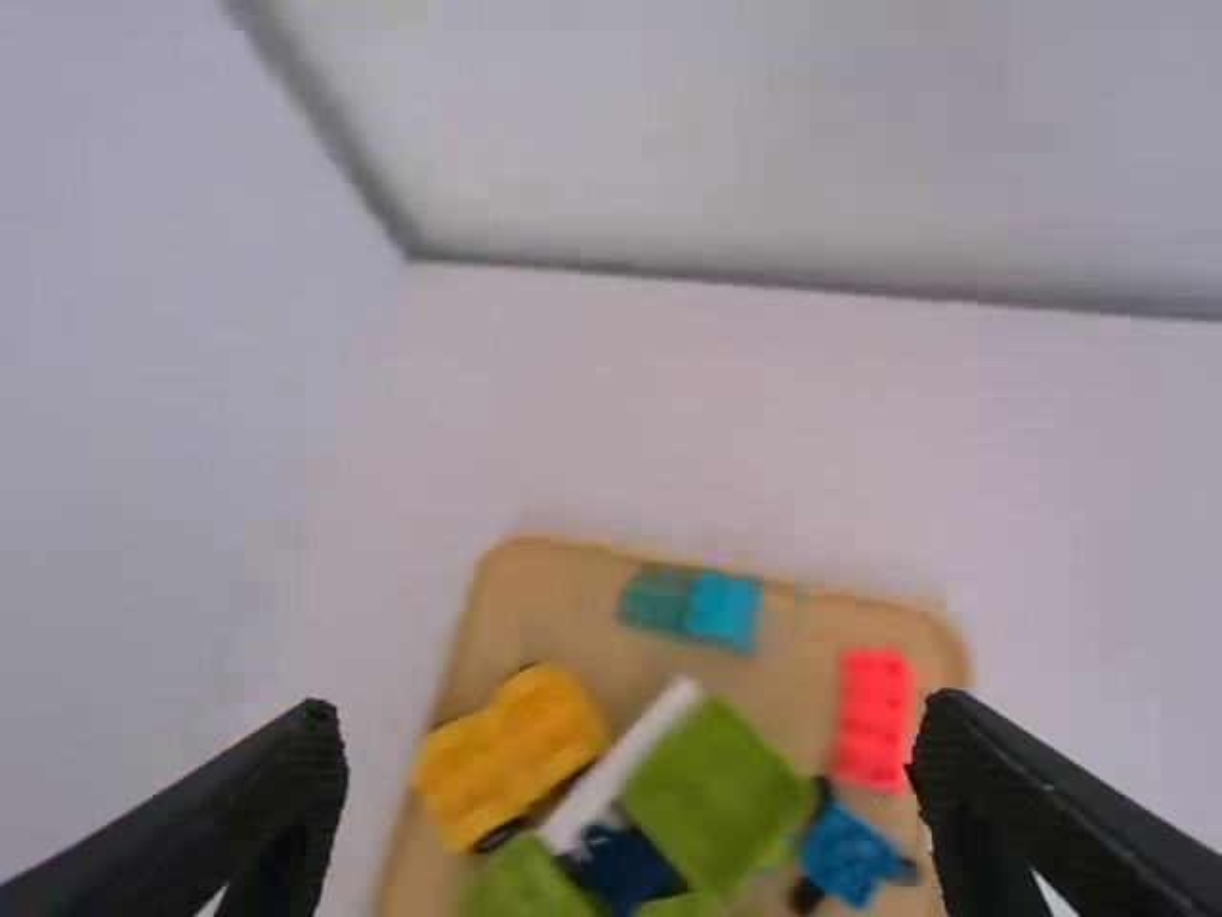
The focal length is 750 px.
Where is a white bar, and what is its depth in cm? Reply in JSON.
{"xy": [631, 767], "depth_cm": 34.1}
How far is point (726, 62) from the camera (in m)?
0.370
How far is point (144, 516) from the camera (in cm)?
37.0
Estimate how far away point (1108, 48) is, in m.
0.319
